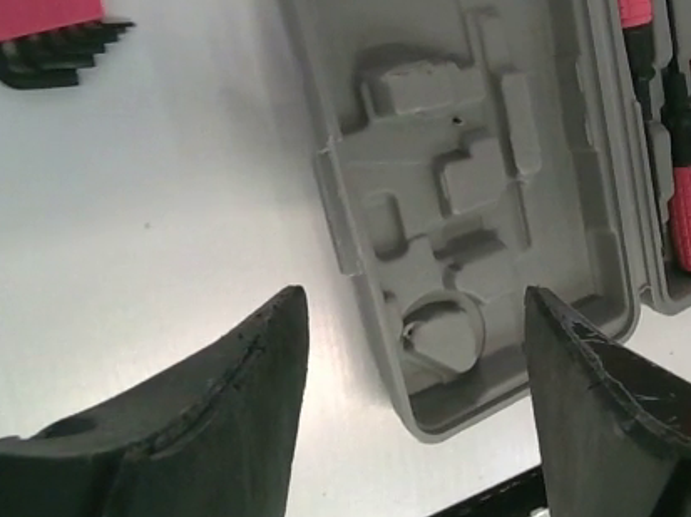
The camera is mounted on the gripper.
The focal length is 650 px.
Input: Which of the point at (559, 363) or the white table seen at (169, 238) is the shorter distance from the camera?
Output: The point at (559, 363).
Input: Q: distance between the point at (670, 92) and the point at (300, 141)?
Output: 17.2 cm.
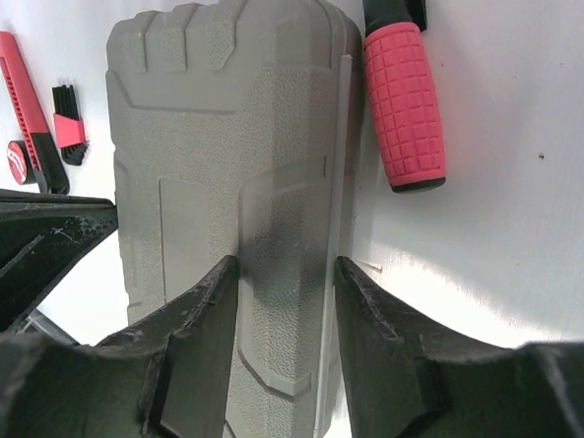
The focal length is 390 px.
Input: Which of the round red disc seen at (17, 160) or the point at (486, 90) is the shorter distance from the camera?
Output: The point at (486, 90).
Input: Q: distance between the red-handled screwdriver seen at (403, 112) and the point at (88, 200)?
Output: 15.7 cm.
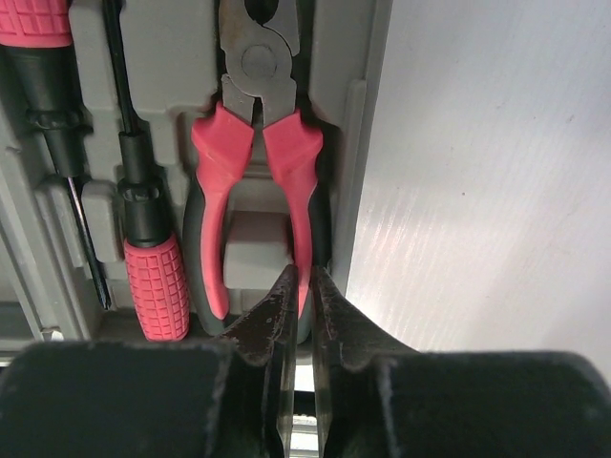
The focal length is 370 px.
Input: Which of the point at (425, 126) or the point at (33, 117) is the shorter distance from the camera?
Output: The point at (33, 117).
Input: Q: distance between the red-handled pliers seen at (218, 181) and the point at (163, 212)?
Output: 2.9 cm.
